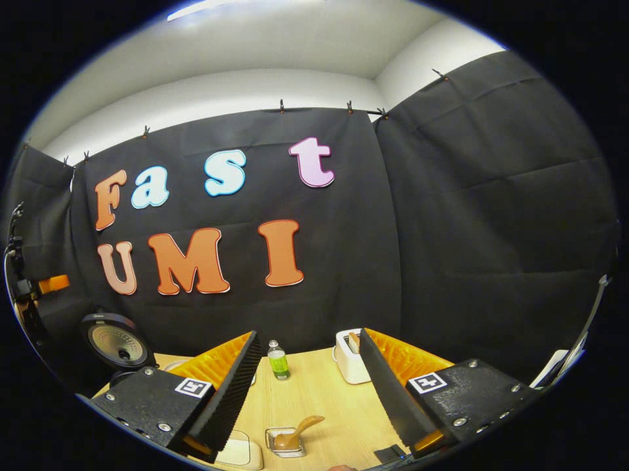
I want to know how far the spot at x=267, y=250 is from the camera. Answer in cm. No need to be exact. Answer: It's about 85 cm away.
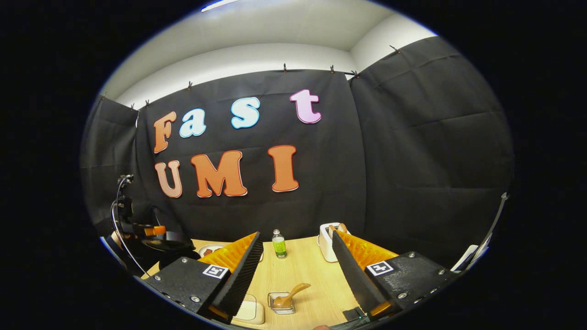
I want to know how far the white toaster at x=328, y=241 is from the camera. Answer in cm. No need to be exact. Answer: It's about 54 cm away.
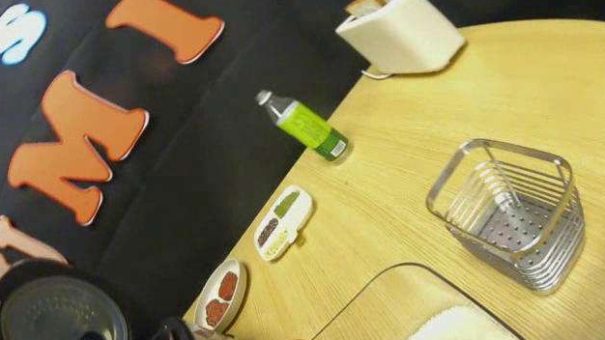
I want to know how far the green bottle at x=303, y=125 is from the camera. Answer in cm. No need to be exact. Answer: It's about 53 cm away.
